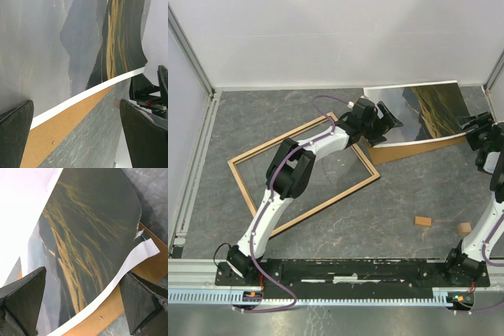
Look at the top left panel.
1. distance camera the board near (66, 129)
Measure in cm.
22.5
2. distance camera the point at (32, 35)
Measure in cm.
13.4
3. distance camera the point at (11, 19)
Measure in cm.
11.4
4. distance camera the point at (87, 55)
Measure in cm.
22.1
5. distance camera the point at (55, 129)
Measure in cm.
20.1
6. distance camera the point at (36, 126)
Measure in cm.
16.9
